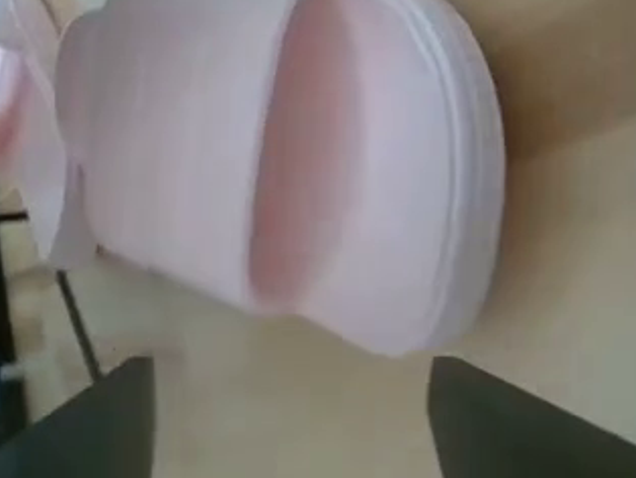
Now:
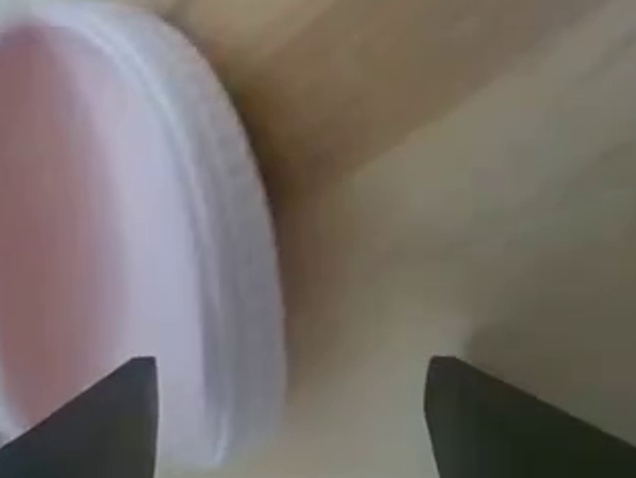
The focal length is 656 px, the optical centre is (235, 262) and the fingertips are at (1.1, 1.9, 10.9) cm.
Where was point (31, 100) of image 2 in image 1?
[315, 37]
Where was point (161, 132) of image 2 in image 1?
[436, 80]
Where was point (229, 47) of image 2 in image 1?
[486, 22]
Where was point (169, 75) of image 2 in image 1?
[445, 36]
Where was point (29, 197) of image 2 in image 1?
[296, 113]
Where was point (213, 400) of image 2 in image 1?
[433, 297]
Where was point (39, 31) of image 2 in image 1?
out of view
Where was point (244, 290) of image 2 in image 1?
[475, 217]
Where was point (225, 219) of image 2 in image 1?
[475, 157]
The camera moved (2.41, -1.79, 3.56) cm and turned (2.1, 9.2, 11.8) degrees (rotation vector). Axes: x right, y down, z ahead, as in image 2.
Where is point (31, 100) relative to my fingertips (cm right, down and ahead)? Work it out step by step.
In image 1: (315, 37)
Lens distortion: small
With the camera's turn undone = (315, 37) rotated by (-2.1, -9.2, -11.8) degrees = (165, 63)
Parallax in x = 165 - 31 = 134 px
Pixels from centre = 165 - 235 = -70 px
Depth = (focal length * move right - pixels from centre * move ahead) / parallax = (656 * 2.41 - (-70) * 3.56) / 134 = (1580.96 - (-249.2)) / 134 = 1830.16 / 134 = 13.7 cm
Right of the camera = (x - centre x) * depth / focal length = (31 - 235) * 13.7 / 656 = -4.3 cm
Down from the camera = (y - centre y) * depth / focal length = (100 - 262) * 13.7 / 656 = -3.4 cm
From the fingertips = (right, down, depth) - fingertips = (-4.3, -3.4, 13.7) - (1.1, 1.9, 10.9) = (-5.4, -5.3, 2.8) cm
Would the fingertips close on that exact spot? no
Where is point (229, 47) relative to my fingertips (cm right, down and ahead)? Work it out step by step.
In image 1: (486, 22)
Lens distortion: small
With the camera's turn undone = (486, 22) rotated by (-2.1, -9.2, -11.8) degrees = (321, 25)
Parallax in x = 321 - 229 = 92 px
Pixels from centre = 321 - 235 = 86 px
Depth = (focal length * move right - pixels from centre * move ahead) / parallax = (656 * 2.41 - 86 * 3.56) / 92 = (1580.96 - 306.16) / 92 = 1274.8 / 92 = 13.9 cm
Right of the camera = (x - centre x) * depth / focal length = (229 - 235) * 13.9 / 656 = -0.1 cm
Down from the camera = (y - centre y) * depth / focal length = (47 - 262) * 13.9 / 656 = -4.6 cm
From the fingertips = (right, down, depth) - fingertips = (-0.1, -4.6, 13.9) - (1.1, 1.9, 10.9) = (-1.2, -6.5, 3.0) cm
Would the fingertips close on that exact spot? no
